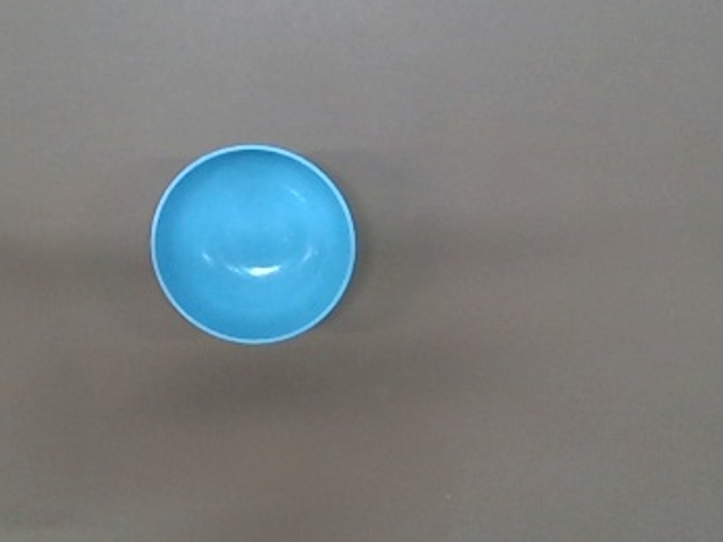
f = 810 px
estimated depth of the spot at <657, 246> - 59 cm.
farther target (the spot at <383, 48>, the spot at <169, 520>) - The spot at <169, 520>.
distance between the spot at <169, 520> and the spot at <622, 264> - 40 cm.
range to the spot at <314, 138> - 56 cm.
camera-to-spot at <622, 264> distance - 59 cm.
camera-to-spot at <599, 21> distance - 54 cm.
